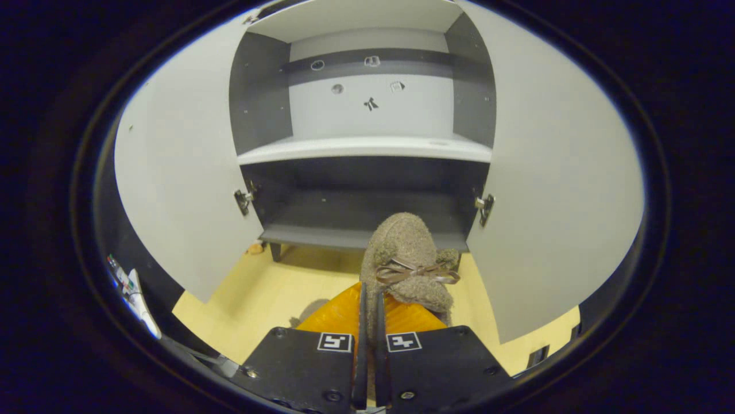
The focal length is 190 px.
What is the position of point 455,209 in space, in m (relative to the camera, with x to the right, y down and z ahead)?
(0.220, -0.005, 0.433)

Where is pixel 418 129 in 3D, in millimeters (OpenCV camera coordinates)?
(145, -268, 473)

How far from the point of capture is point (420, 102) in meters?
0.423

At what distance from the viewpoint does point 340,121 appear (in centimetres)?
48.3

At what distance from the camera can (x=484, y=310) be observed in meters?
0.291

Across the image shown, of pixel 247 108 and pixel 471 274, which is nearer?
pixel 247 108

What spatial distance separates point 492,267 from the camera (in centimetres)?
22.4

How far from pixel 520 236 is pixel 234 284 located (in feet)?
2.044

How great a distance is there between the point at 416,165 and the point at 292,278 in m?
0.499

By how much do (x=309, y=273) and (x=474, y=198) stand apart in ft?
1.405

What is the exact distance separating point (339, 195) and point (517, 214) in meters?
0.458

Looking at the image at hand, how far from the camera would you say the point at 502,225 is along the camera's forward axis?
0.212 m

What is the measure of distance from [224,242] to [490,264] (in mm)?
464

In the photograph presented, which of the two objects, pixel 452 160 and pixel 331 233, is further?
pixel 452 160

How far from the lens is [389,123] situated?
1.556 ft

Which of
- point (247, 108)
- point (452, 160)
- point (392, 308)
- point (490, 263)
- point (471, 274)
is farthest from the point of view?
point (452, 160)

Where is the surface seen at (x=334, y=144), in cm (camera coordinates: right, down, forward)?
(-5.6, -12.6, 28.3)

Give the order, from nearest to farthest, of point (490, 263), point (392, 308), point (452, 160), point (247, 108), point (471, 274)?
point (392, 308)
point (490, 263)
point (247, 108)
point (471, 274)
point (452, 160)

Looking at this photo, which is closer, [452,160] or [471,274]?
[471,274]

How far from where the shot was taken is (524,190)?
0.529 ft

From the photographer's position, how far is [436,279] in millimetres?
114

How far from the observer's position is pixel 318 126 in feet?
1.628

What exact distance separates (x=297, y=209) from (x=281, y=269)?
0.193 meters
